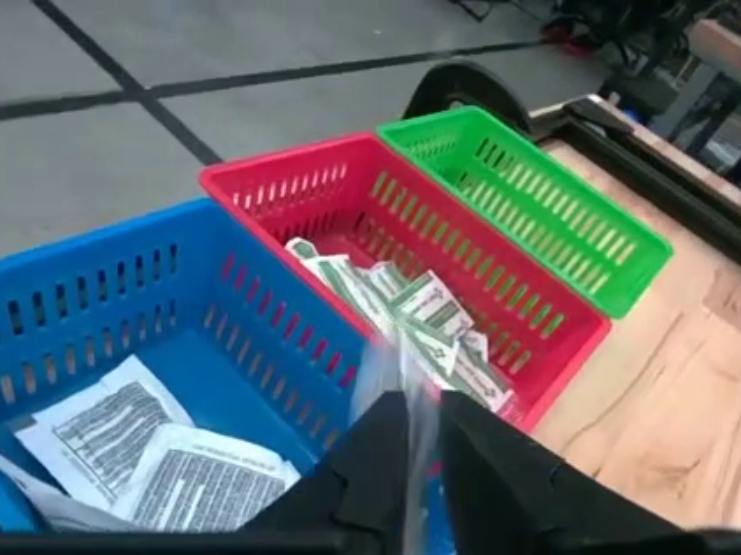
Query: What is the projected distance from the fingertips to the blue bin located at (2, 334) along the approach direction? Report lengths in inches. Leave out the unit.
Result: 2.4
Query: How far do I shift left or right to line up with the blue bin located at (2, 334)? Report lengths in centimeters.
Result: 12.3 to the left
